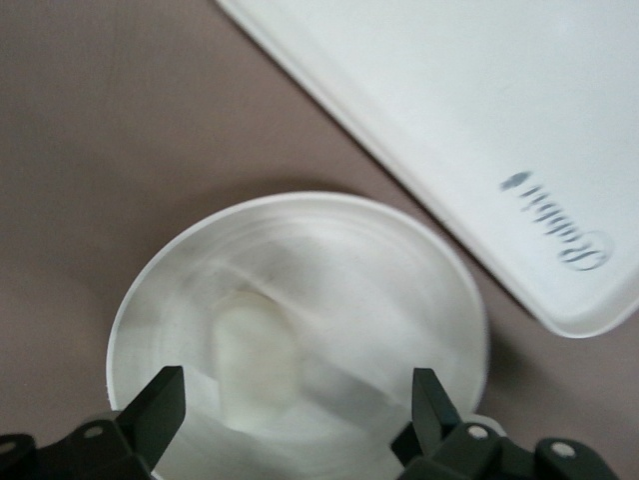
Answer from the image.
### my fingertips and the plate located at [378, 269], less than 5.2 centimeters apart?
No

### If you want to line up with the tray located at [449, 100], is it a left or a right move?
right

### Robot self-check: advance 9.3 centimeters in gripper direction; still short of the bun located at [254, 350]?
No

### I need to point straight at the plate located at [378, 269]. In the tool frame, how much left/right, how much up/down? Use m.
right 0.040, up 0.046

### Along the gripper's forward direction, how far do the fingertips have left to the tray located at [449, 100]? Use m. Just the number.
0.033

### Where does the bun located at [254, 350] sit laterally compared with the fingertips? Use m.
left 0.026

